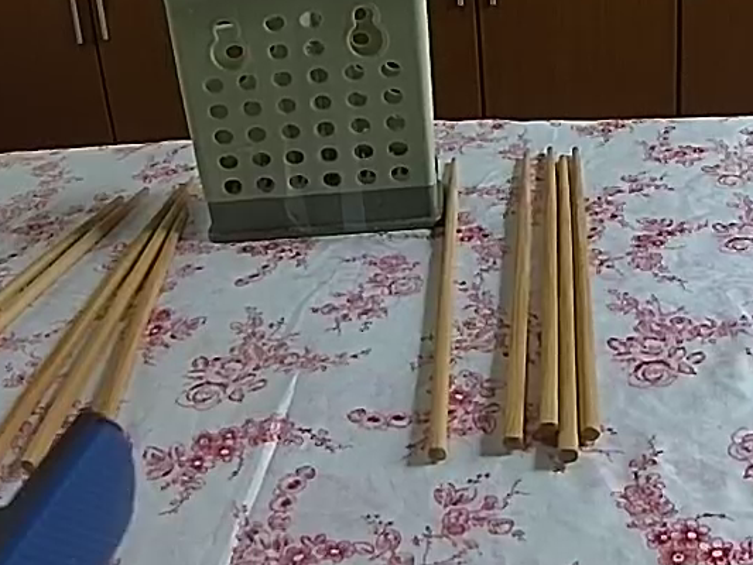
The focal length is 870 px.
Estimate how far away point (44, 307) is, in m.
0.389
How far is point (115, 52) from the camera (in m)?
1.567
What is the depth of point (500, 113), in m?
1.651
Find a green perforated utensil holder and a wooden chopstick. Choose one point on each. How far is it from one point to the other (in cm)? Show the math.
Green perforated utensil holder: at (301, 65), depth ≈ 41.4 cm
Wooden chopstick: at (442, 262), depth ≈ 40.8 cm
Difference in the image plane ≈ 11.7 cm
Depth difference = 41.4 - 40.8 = 0.6 cm
Distance = sqrt(difference in the image plane^2 + depth difference^2) = sqrt(11.7^2 + 0.6^2) = 11.7 cm
